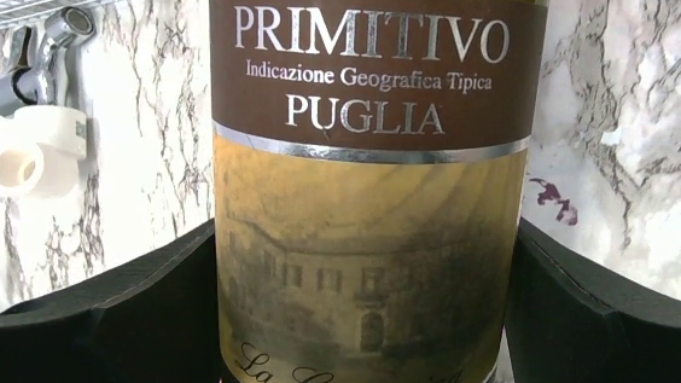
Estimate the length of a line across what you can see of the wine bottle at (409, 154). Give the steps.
Real size ≈ 6.4 cm
Endpoints: (214, 154), (527, 154)
Apparent size = 527 - 214 = 313 px
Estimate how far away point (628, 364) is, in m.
0.063
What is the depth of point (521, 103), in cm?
9.2
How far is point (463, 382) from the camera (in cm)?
10.3
